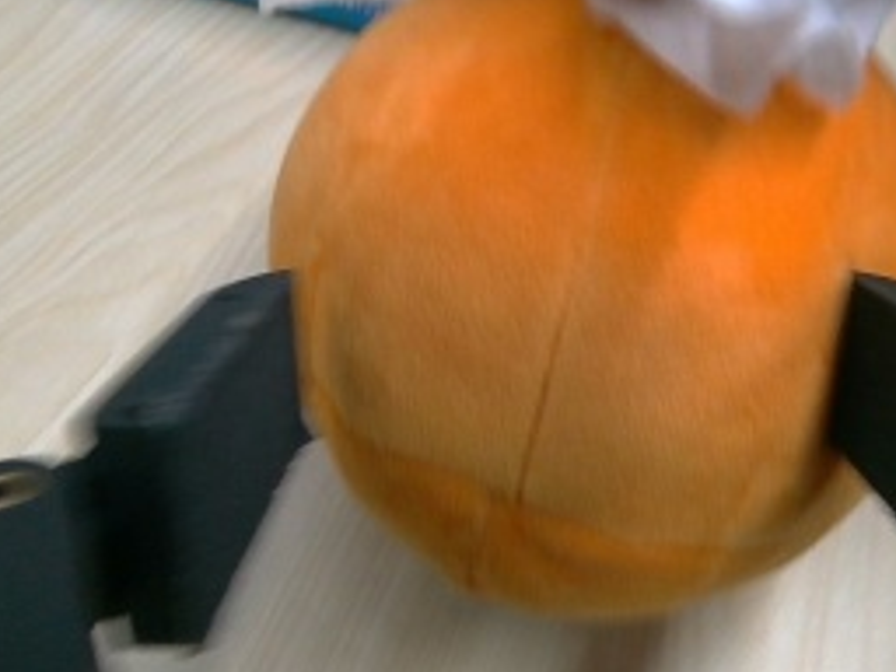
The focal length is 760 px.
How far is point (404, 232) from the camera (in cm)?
8.8
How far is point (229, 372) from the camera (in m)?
0.073
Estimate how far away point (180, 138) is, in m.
0.251
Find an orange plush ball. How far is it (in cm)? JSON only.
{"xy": [575, 243], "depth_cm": 9.5}
